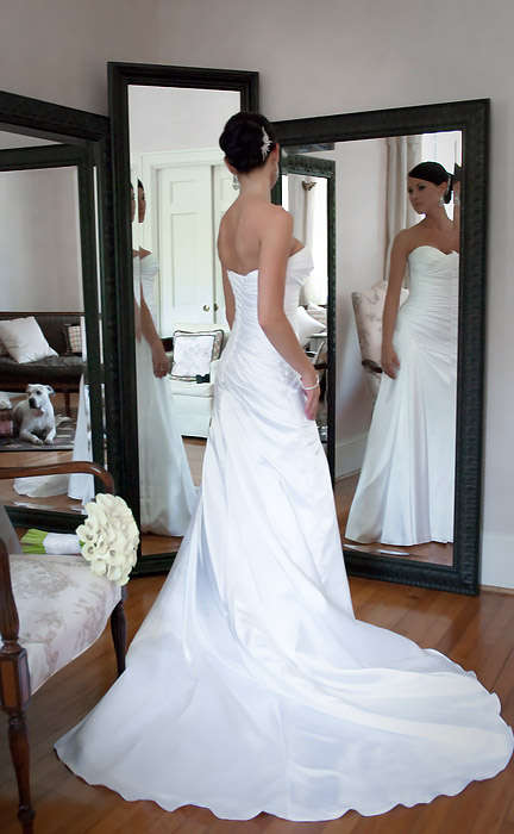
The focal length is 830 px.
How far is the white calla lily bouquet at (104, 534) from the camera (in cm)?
235.7
